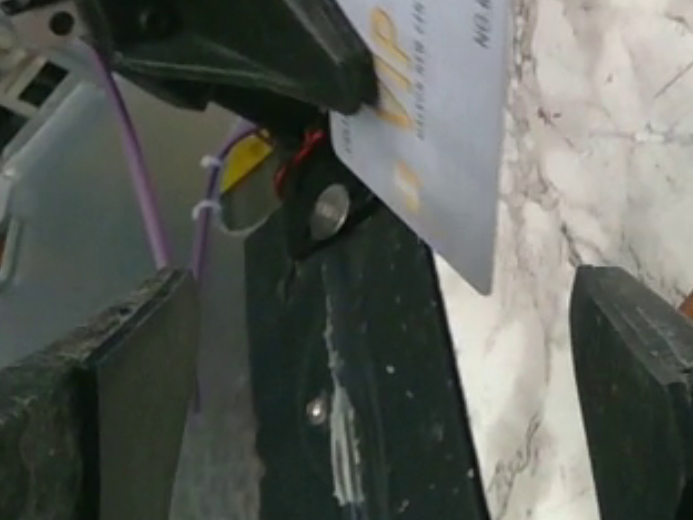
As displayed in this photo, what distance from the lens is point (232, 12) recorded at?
0.664ft

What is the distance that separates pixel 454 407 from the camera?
38.7cm

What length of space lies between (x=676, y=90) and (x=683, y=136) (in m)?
0.021

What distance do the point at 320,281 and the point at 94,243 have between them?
30.6 centimetres

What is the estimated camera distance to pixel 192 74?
21.3 centimetres

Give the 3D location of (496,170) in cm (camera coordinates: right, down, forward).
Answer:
(2.5, -1.5, 16.0)

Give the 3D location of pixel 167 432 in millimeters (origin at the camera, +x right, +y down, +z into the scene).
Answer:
(-22, 21, 125)

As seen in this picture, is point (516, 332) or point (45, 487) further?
point (516, 332)

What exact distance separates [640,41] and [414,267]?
14.1 centimetres

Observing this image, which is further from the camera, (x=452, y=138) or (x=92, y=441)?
(x=452, y=138)

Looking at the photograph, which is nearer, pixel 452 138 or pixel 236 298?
pixel 452 138

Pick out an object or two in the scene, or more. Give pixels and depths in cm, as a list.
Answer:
- pale grey credit card (427,56): 16.2 cm

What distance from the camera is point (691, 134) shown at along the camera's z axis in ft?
1.110

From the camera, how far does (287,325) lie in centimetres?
49.6

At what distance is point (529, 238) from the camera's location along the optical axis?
385 mm

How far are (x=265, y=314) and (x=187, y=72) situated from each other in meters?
0.309

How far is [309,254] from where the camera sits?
1.642 ft

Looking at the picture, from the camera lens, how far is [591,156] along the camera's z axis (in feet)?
1.224
